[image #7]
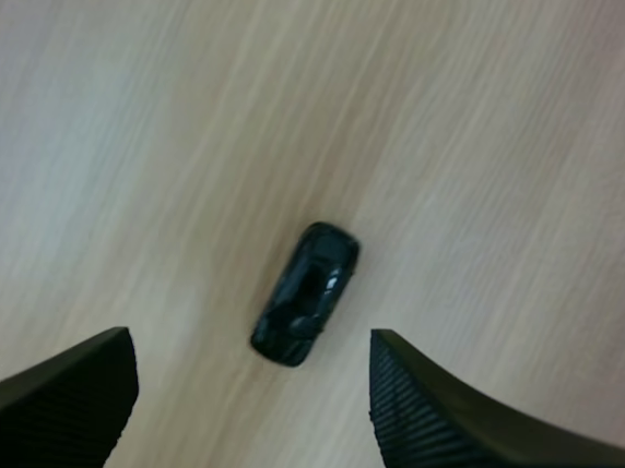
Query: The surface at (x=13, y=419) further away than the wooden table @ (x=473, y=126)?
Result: No.
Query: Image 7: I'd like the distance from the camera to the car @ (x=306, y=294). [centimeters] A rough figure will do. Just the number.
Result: 18
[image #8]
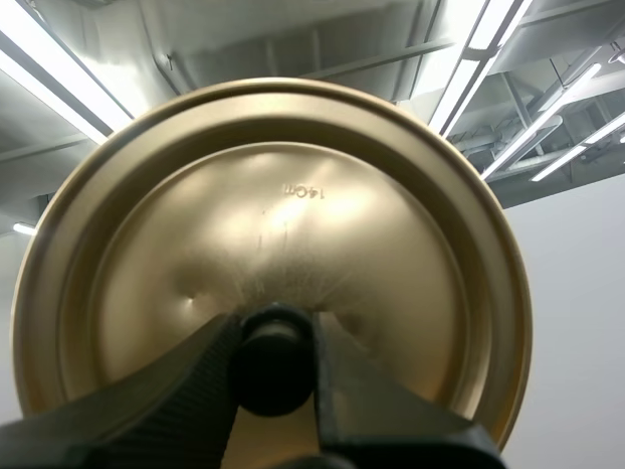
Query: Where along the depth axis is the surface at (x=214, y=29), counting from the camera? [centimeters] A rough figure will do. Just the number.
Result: 179
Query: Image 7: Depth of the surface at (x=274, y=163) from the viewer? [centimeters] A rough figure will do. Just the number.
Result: 20
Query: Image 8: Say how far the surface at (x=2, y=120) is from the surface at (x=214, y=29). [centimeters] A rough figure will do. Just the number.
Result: 122
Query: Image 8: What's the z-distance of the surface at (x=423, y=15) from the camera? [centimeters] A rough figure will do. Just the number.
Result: 192
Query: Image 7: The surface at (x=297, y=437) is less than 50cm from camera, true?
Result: Yes.
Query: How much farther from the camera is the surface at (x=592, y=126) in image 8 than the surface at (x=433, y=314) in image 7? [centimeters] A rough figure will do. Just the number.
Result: 376
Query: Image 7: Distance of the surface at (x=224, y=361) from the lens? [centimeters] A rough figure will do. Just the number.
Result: 20
